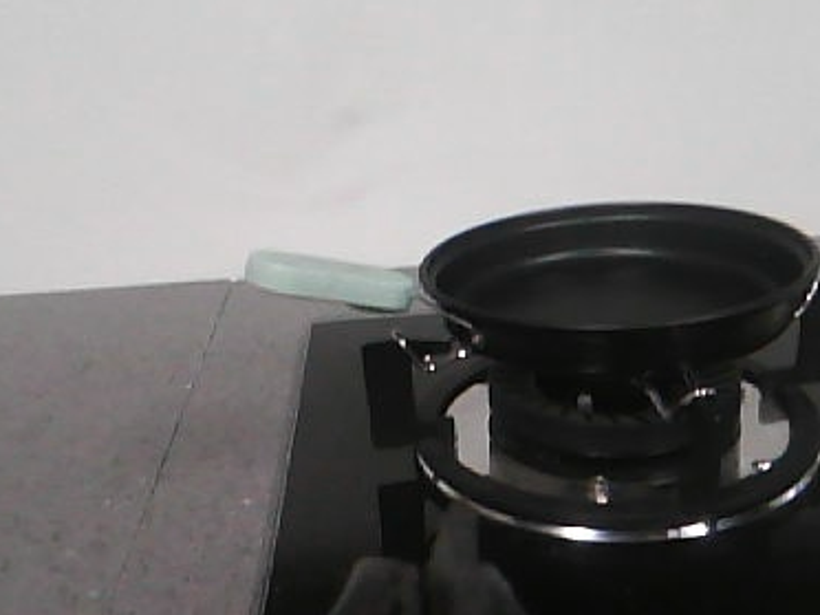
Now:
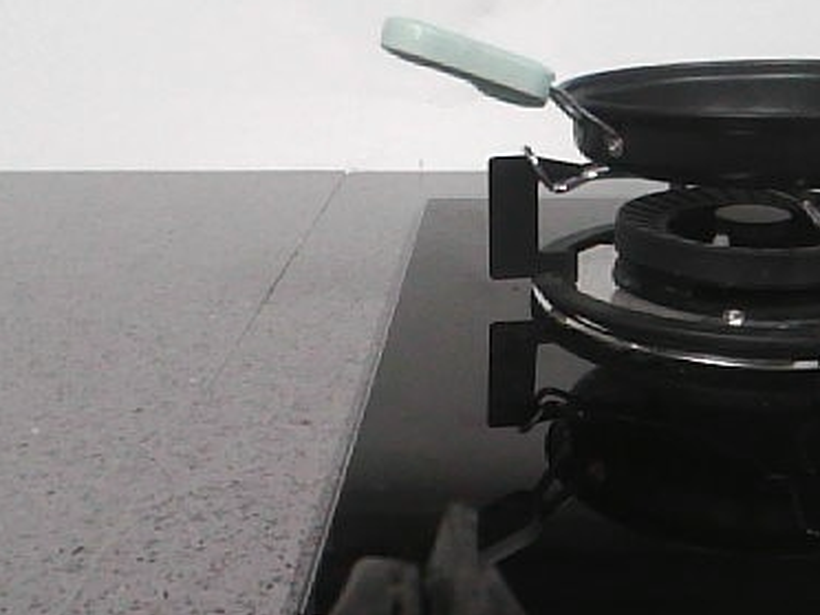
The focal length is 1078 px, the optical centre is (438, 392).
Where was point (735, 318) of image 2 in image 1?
[600, 488]
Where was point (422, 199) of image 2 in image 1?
[306, 321]
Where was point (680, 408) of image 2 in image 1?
[553, 597]
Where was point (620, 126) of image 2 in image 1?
[478, 325]
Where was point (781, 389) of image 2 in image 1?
[644, 556]
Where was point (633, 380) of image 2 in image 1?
[511, 562]
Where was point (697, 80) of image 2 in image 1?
[554, 224]
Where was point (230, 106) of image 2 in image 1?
[108, 228]
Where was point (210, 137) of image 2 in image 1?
[91, 258]
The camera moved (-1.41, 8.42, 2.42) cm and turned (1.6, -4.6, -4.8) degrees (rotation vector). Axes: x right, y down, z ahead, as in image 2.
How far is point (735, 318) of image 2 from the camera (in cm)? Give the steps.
Match in image 1: (600, 488)
Lens distortion: small
Without the rotation = (600, 488) rotated by (-1.6, 4.6, 4.8) degrees = (680, 537)
Shift in y = 537 - 318 = 219 px
Pixels from centre = 537 - 392 = 145 px
Depth = (focal length * move down - pixels from centre * move ahead) / shift = (1078 * 8.42 - 145 * 2.42) / 219 = (9076.76 - 350.9) / 219 = 8725.86 / 219 = 39.8 cm
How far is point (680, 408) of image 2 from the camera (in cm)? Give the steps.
Match in image 1: (553, 597)
Lens distortion: small
Without the rotation = (553, 597) rotated by (-1.6, 4.6, 4.8) degrees = (623, 644)
Shift in y = 644 - 408 = 236 px
Pixels from centre = 644 - 392 = 252 px
Depth = (focal length * move down - pixels from centre * move ahead) / shift = (1078 * 8.42 - 252 * 2.42) / 236 = (9076.76 - 609.84) / 236 = 8466.92 / 236 = 35.9 cm
